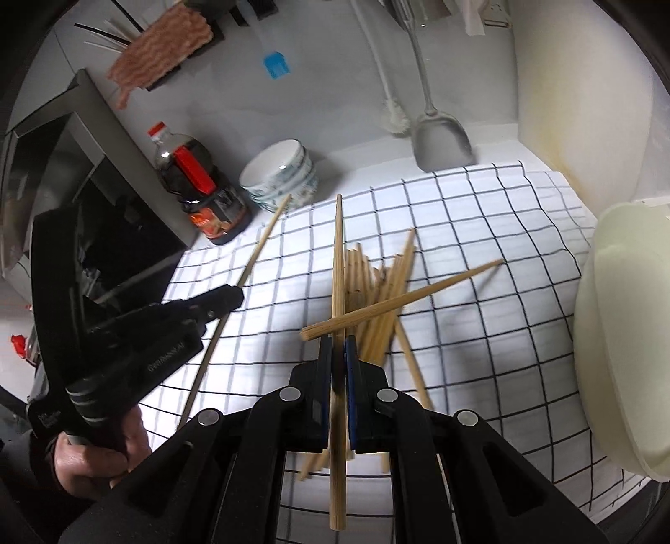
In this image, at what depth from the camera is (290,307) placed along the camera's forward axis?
311mm

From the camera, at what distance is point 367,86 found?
1.059 feet

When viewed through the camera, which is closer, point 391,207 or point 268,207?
point 391,207

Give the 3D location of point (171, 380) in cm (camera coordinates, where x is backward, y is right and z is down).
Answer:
(-30.8, -24.7, 14.1)

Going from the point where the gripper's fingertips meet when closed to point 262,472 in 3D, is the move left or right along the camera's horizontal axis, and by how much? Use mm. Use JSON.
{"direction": "left", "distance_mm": 18}

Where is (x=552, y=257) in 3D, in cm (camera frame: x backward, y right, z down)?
(-21.7, 24.8, -3.2)

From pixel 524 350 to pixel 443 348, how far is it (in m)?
0.08

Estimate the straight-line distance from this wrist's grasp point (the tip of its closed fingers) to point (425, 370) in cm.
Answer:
12.6

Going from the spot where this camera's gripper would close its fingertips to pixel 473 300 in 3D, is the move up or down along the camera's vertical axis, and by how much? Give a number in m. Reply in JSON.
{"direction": "up", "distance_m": 0.021}

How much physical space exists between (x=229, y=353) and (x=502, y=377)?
1.017 ft

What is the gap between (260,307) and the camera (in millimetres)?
330

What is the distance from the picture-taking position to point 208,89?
0.30 m

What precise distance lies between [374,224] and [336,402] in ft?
0.91

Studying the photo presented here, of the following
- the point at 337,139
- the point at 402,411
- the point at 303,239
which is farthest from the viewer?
the point at 337,139

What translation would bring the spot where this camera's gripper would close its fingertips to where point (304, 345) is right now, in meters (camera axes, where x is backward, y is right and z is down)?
(-0.147, -0.036, 0.030)

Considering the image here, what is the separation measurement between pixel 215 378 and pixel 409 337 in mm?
239

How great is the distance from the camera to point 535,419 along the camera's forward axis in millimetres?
149

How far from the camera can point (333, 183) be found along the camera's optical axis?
0.44 metres

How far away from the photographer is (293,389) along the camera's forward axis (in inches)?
3.11

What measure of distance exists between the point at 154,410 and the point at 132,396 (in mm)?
308

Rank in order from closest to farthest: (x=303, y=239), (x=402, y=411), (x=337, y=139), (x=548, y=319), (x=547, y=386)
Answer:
(x=402, y=411) < (x=547, y=386) < (x=548, y=319) < (x=303, y=239) < (x=337, y=139)

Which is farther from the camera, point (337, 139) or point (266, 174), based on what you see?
point (337, 139)

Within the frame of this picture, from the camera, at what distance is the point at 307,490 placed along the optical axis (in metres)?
0.18

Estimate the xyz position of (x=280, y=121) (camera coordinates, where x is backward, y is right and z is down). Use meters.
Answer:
(-0.375, -0.097, -0.284)

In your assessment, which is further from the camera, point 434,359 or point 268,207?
point 268,207

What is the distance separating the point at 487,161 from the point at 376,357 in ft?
1.23

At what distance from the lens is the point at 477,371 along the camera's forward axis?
7.80 inches
